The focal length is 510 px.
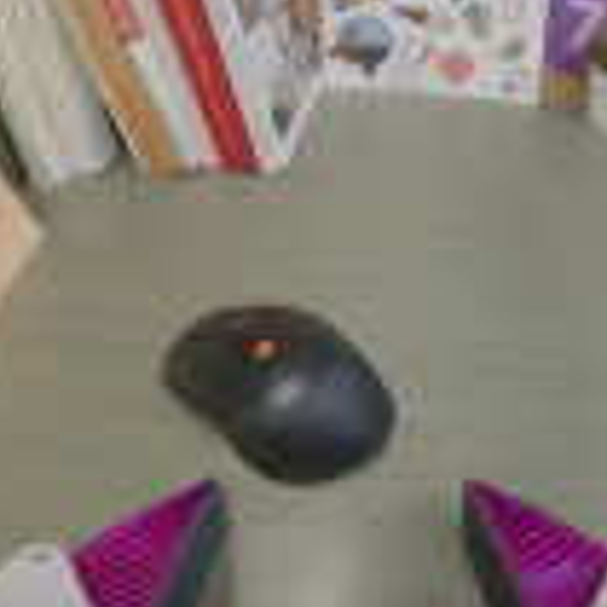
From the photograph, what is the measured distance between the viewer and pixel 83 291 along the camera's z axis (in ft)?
0.971

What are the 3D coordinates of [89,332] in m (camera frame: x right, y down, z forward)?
(-0.124, 0.017, 0.274)

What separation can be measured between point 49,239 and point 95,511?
0.214m

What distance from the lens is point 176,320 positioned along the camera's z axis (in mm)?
275

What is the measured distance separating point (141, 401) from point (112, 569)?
0.144 metres

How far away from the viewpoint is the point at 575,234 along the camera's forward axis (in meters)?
0.301

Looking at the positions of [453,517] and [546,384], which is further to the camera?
[546,384]

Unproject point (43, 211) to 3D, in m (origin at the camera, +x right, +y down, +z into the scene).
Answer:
(-0.208, -0.072, 0.360)

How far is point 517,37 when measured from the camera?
390 mm

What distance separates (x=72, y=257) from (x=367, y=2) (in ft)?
1.088

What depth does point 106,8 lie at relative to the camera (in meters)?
0.273

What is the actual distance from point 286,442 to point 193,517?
0.217ft

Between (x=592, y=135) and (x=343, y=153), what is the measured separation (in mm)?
235

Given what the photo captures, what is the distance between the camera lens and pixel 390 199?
33.5 cm

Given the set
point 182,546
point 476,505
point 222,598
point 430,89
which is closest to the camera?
point 182,546

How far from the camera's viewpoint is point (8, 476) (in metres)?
0.213

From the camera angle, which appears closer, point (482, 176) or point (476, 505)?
point (476, 505)

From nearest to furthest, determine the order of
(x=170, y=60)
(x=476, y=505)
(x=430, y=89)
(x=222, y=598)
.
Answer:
(x=476, y=505) < (x=222, y=598) < (x=170, y=60) < (x=430, y=89)

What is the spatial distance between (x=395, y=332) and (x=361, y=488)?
0.087 metres

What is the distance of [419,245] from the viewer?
0.302 metres

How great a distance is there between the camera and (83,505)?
0.204m

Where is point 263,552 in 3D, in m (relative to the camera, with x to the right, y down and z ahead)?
(-0.018, 0.101, 0.188)
